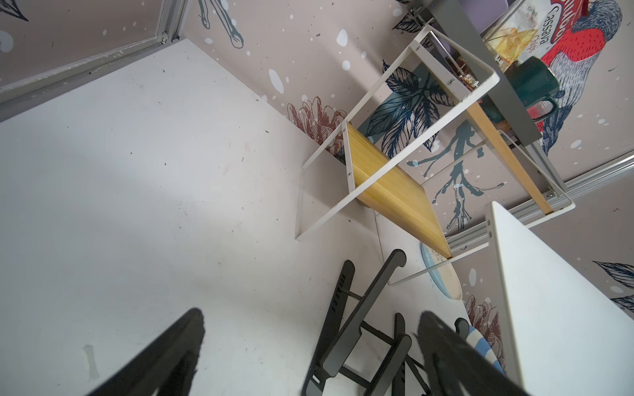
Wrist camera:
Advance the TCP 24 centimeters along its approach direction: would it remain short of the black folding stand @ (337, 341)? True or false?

false

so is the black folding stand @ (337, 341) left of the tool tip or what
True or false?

false

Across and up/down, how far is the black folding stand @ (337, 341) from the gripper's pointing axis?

right: 3.5 centimeters / down: 22.8 centimeters

